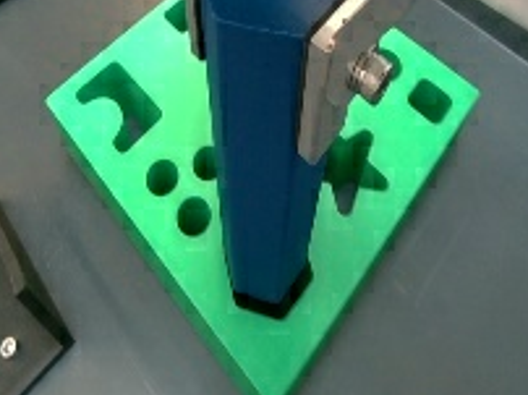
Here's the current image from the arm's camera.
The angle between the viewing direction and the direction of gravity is 30°.
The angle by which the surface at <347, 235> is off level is 1°.
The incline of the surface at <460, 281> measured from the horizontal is 0°.
